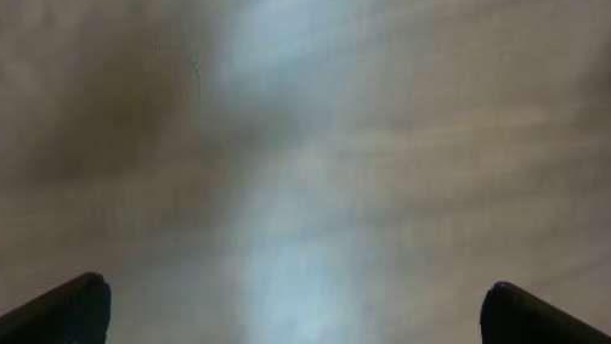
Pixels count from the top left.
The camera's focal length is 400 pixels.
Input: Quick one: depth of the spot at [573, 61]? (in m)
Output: 0.339 metres
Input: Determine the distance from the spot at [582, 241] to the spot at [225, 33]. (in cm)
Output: 39.5 centimetres
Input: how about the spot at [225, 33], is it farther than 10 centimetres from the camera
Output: yep
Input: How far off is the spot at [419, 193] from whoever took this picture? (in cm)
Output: 34.8 centimetres
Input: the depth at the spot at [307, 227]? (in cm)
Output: 33.7 centimetres
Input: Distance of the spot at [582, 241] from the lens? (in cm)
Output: 40.0 centimetres
